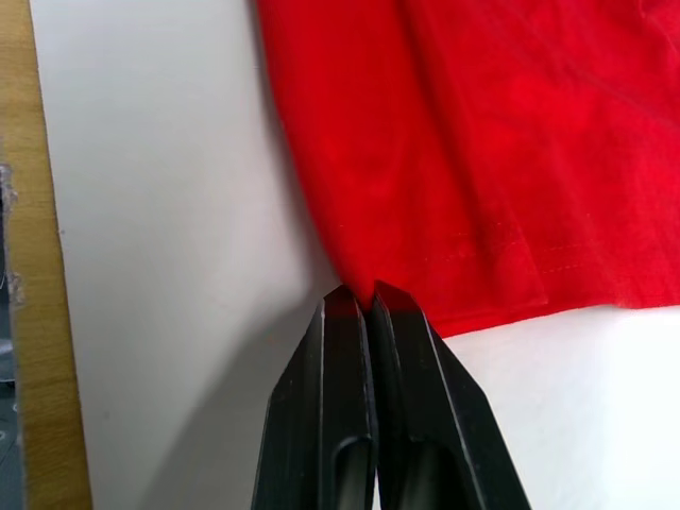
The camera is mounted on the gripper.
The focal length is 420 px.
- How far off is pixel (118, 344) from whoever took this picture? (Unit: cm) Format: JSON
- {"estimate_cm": 8.2}
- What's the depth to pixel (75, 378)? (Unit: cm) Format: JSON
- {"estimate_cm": 7.9}
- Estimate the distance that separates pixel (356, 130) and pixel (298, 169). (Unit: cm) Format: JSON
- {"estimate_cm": 2.1}
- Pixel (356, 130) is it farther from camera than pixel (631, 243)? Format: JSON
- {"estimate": false}
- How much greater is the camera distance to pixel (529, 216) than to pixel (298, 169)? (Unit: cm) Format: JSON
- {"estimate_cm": 2.3}
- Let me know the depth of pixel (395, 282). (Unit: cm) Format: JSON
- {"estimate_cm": 10.2}
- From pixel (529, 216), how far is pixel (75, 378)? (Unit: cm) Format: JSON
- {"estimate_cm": 12.3}
